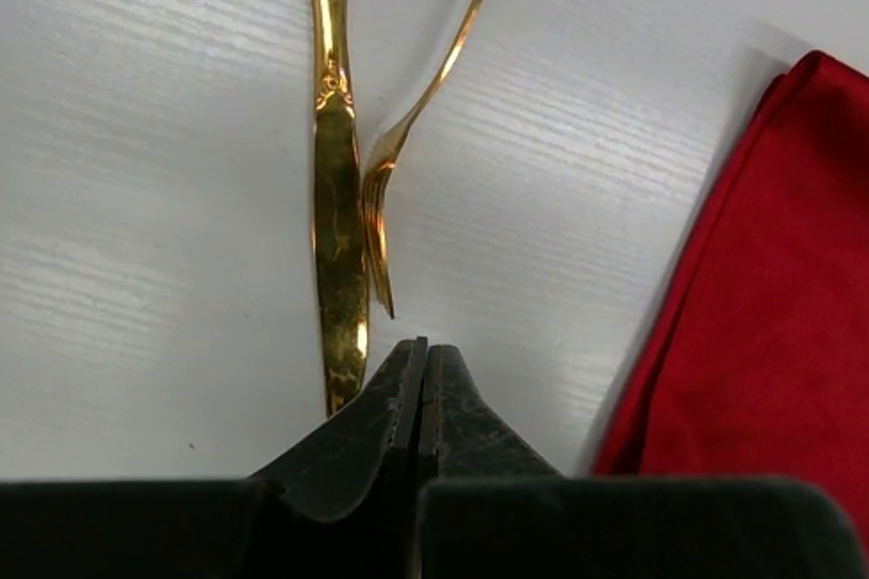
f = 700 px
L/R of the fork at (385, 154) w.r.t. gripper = left
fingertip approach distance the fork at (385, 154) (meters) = 0.111
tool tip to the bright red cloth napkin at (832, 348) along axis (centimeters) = 10.0
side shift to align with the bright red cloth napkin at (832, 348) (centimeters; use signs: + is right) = 18.6
